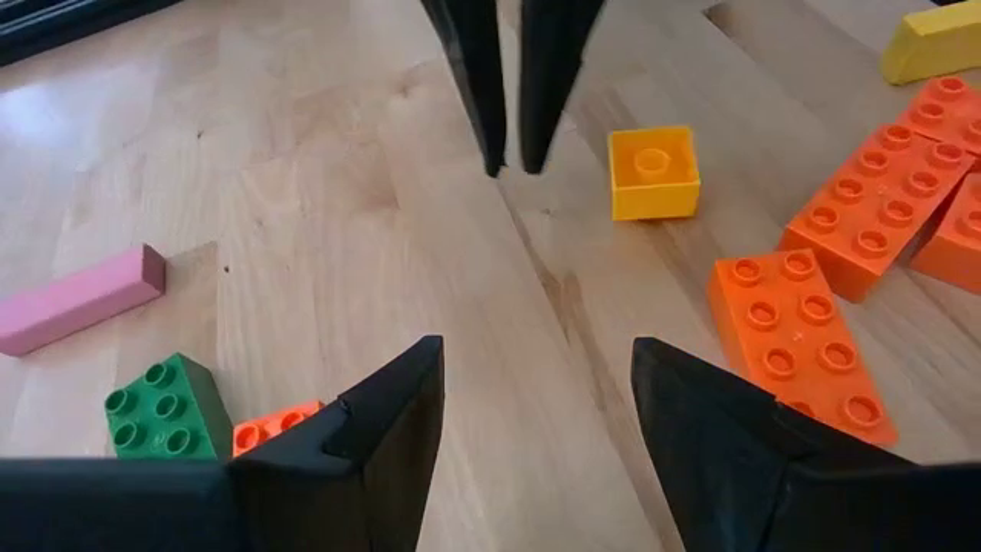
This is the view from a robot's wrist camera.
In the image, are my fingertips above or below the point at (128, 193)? below
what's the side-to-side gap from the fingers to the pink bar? 0.212 metres to the left
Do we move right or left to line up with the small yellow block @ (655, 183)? right
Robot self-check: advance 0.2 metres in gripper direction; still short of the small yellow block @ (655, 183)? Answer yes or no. no
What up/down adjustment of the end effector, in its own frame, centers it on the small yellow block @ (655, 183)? 0.026 metres up
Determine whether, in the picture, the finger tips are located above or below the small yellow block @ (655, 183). below
